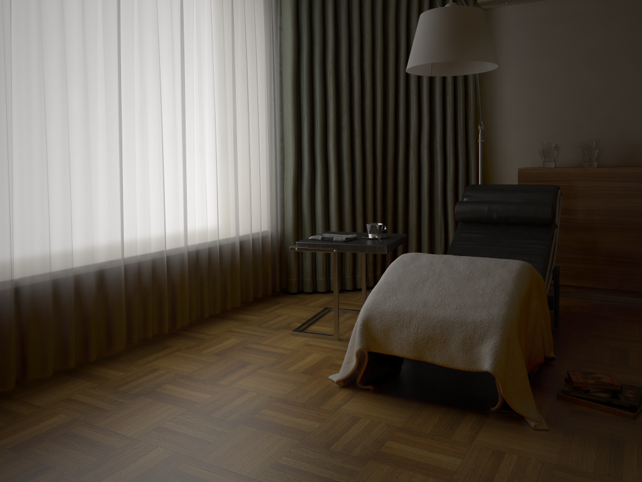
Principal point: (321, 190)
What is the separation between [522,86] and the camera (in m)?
4.34

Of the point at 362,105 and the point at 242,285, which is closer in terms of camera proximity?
the point at 242,285

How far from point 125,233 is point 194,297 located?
2.09ft

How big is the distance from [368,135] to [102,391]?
2.52 m

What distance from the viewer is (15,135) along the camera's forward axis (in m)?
2.33

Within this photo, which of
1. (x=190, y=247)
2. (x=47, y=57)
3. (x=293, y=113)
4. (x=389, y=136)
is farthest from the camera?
(x=389, y=136)

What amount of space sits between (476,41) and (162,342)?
7.27 ft

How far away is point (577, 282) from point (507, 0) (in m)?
2.14

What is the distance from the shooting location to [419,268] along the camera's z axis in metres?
2.47

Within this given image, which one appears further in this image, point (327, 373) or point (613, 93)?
point (613, 93)

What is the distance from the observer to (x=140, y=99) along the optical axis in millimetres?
2864

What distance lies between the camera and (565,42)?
164 inches

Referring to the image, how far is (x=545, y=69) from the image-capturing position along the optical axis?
167 inches

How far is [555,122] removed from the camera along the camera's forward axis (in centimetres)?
423

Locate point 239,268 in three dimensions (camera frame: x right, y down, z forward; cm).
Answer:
(-53, 50, 356)

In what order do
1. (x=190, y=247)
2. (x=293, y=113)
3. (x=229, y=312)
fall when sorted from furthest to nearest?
(x=293, y=113) → (x=229, y=312) → (x=190, y=247)

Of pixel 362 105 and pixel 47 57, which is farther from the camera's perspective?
pixel 362 105

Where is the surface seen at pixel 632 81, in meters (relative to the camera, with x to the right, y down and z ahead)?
(2.23, -0.79, 3.97)

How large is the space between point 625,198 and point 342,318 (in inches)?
79.7

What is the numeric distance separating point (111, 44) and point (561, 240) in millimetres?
3104

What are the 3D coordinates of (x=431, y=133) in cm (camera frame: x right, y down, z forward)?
(86, -44, 430)

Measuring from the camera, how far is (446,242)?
433 cm

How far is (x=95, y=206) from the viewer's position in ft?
8.70
